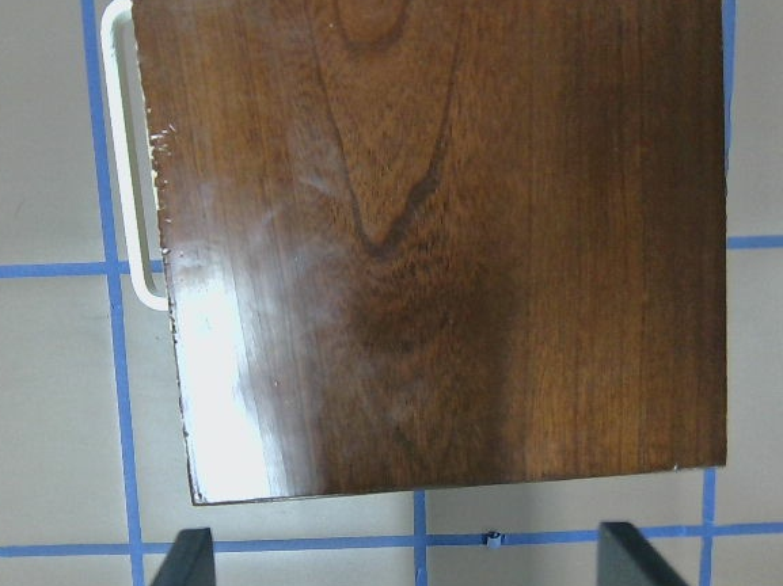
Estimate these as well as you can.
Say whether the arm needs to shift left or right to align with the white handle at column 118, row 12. left
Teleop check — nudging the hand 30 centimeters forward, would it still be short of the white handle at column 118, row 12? No
